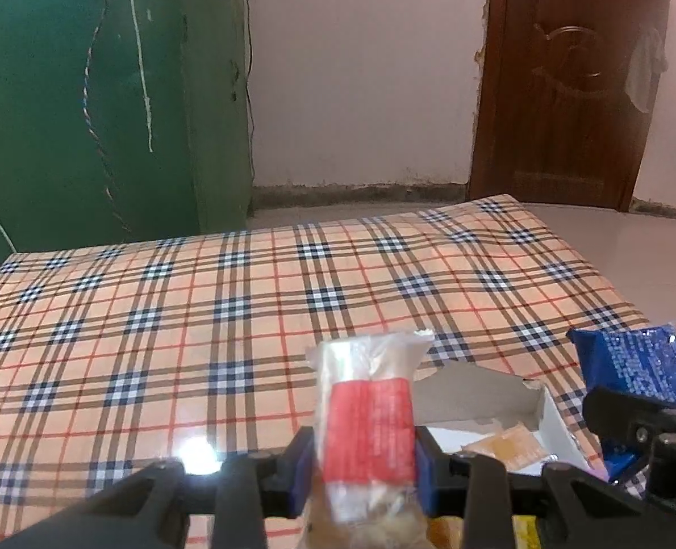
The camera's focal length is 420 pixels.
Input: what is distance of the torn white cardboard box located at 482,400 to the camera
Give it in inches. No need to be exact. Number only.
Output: 11
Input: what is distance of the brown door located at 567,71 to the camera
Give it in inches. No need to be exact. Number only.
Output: 55
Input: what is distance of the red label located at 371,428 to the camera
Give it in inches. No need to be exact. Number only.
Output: 5
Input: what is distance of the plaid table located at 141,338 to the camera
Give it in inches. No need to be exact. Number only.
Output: 15
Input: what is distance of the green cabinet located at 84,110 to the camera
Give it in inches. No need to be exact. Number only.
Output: 24
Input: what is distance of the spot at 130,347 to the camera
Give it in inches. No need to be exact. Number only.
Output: 15
